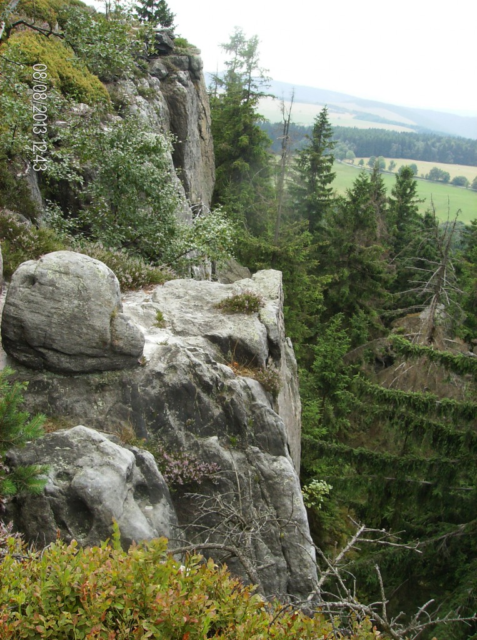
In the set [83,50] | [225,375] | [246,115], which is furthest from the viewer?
[246,115]

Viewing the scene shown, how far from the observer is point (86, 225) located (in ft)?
48.5

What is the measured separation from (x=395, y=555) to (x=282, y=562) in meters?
7.09

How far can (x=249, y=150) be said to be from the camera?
116 feet

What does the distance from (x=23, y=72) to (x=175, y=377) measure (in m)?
10.2

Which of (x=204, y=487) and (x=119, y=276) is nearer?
(x=204, y=487)

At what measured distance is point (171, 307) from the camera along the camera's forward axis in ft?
33.0

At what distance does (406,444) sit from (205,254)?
9.17 metres

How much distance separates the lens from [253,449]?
7.70 m

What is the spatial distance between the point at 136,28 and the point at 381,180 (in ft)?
77.6

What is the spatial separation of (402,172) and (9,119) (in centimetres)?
3287

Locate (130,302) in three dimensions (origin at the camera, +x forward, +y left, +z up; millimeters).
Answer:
(10258, 2417, 401)

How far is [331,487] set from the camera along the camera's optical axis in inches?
569

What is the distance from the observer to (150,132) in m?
15.3

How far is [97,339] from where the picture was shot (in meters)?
7.23

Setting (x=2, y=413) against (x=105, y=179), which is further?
(x=105, y=179)

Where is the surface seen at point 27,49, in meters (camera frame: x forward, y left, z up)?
(16.11, 7.44, 9.54)

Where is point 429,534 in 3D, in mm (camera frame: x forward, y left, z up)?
(13594, -5680, -6397)

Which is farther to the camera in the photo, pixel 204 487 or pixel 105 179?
pixel 105 179

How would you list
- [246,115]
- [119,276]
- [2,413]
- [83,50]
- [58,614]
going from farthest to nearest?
[246,115], [83,50], [119,276], [2,413], [58,614]

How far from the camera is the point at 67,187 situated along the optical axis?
15234mm

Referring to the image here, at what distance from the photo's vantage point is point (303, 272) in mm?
23906

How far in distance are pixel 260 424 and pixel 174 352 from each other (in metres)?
1.94
